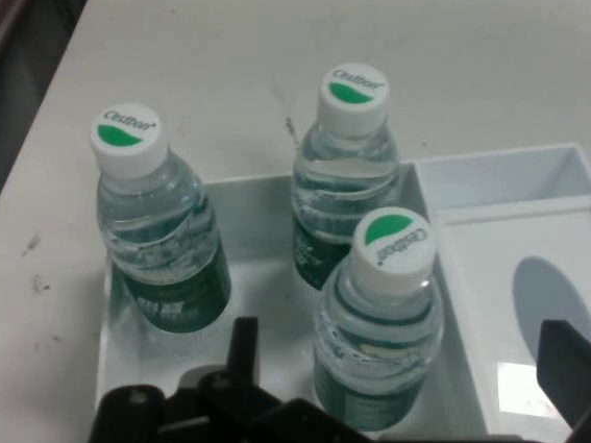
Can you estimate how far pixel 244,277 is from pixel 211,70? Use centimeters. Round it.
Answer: The distance is about 22 cm.
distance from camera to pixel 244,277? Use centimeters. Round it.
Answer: Pixel 244,277 sits about 44 cm away.
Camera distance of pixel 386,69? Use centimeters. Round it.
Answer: It's roughly 56 cm from the lens.
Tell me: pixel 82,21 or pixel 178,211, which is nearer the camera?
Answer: It's pixel 178,211.
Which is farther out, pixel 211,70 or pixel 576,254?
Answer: My answer is pixel 211,70.
